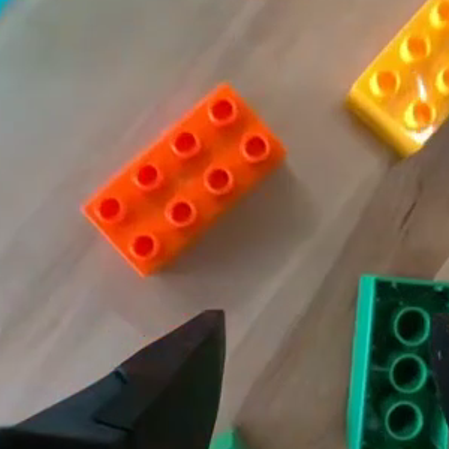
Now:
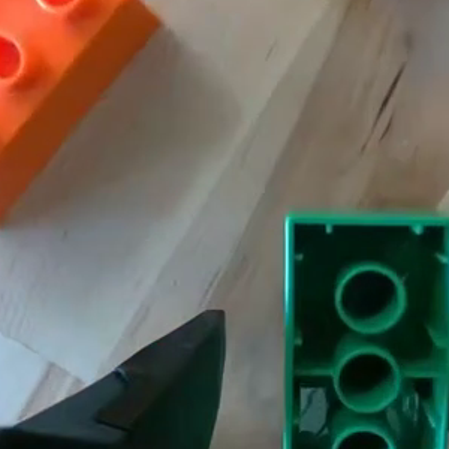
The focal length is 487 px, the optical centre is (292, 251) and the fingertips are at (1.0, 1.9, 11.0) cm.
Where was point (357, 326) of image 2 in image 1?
[404, 341]
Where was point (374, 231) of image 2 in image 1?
[417, 287]
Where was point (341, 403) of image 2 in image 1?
[393, 387]
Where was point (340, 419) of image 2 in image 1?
[392, 397]
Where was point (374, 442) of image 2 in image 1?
[410, 411]
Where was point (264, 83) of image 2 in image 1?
[338, 203]
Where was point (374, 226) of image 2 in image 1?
[416, 285]
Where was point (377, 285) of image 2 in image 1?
[415, 318]
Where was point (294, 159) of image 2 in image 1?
[352, 247]
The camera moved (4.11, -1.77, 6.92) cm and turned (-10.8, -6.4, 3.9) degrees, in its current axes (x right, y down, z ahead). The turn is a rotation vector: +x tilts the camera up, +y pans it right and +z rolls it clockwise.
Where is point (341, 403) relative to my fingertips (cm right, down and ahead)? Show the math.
Same point in image 1: (393, 387)
Lens distortion: small
With the camera's turn undone = (393, 387) rotated by (10.8, 6.4, -3.9) degrees = (453, 286)
Parallax in y = 286 - 403 = -117 px
Pixels from centre = 286 - 251 = 35 px
Depth = (focal length * move down - pixels from centre * move ahead) / parallax = (487 * (-1.77) - 35 * 6.92) / (-117) = (-861.99 - 242.2) / (-117) = -1104.19 / (-117) = 9.4 cm
Right of the camera = (x - centre x) * depth / focal length = (341 - 292) * 9.4 / 487 = 0.9 cm
Down from the camera = (y - centre y) * depth / focal length = (403 - 251) * 9.4 / 487 = 2.9 cm
From the fingertips = (right, down, depth) - fingertips = (0.9, 2.9, 9.4) - (1.0, 1.9, 11.0) = (-0.1, 1.0, -1.6) cm
Would the fingertips close on that exact spot? yes
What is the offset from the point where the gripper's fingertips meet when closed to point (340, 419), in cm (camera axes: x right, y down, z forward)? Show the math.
Same point in image 1: (392, 397)
Lens distortion: small
With the camera's turn undone = (392, 397) rotated by (10.8, 6.4, -3.9) degrees = (452, 295)
Parallax in y = 295 - 419 = -124 px
Pixels from centre = 295 - 251 = 44 px
Depth = (focal length * move down - pixels from centre * move ahead) / parallax = (487 * (-1.77) - 44 * 6.92) / (-124) = (-861.99 - 304.48) / (-124) = -1166.47 / (-124) = 9.4 cm
Right of the camera = (x - centre x) * depth / focal length = (340 - 292) * 9.4 / 487 = 0.9 cm
Down from the camera = (y - centre y) * depth / focal length = (419 - 251) * 9.4 / 487 = 3.2 cm
From the fingertips = (right, down, depth) - fingertips = (0.9, 3.2, 9.4) - (1.0, 1.9, 11.0) = (-0.1, 1.3, -1.6) cm
Would the fingertips close on that exact spot? yes
